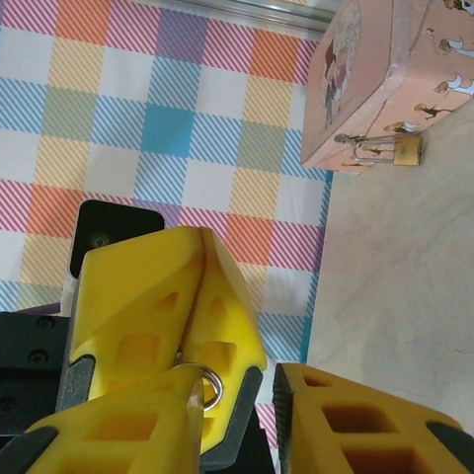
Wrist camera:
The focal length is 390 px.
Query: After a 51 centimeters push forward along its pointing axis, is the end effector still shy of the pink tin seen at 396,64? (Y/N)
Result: N
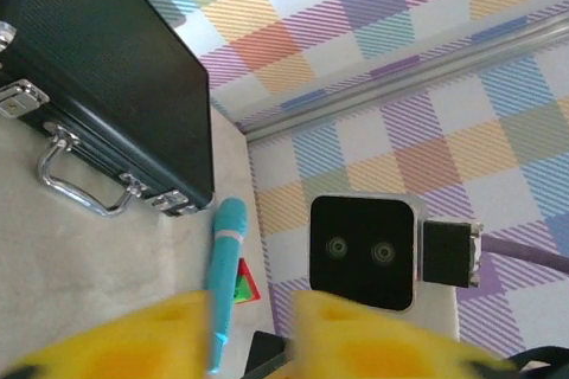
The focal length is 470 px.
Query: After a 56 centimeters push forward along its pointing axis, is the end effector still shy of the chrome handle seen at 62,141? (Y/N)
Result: N
